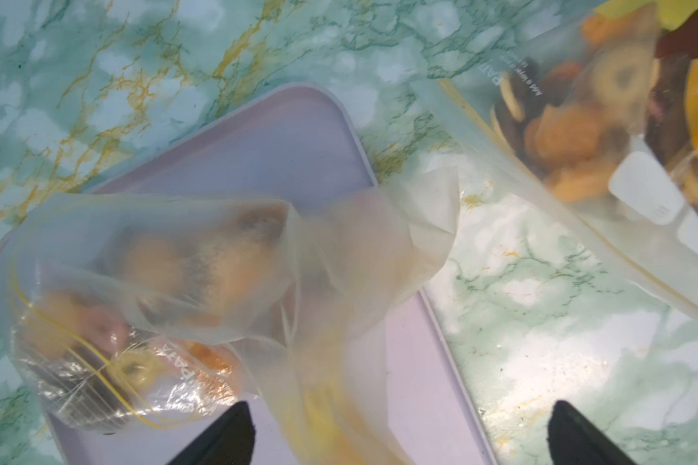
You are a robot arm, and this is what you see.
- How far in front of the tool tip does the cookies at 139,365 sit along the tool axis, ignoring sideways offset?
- 6.3 centimetres
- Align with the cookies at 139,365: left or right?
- left
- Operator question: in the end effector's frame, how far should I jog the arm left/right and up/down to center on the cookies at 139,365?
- left: 13.7 centimetres, then down: 4.7 centimetres
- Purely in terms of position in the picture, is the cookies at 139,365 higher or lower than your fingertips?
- higher
